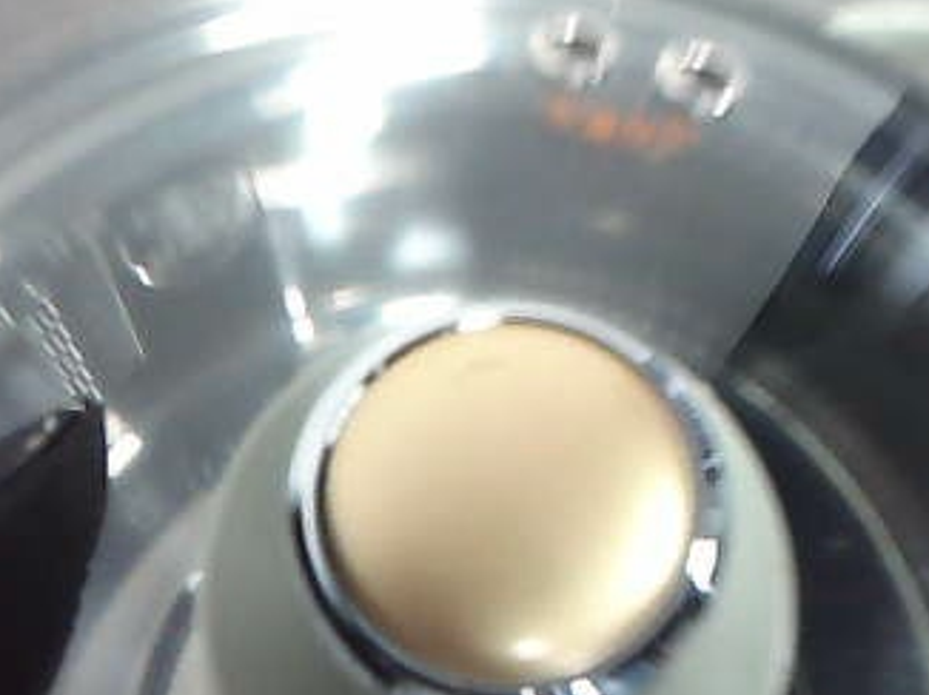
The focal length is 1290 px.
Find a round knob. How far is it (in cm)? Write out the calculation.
Pixel: (508, 482)
Edges: (320, 505), (696, 505)
Size in pixels = 696 - 320 = 376 px
Physical size: about 3.9 cm
Distance from the camera = focal length * physical size / size in pixels = 1290 * 3.9 / 376 = 13.4 cm
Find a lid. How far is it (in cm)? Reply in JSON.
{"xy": [331, 149], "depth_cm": 24.0}
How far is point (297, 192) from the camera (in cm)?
24.2
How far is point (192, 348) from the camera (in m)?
0.247
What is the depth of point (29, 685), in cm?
11.3
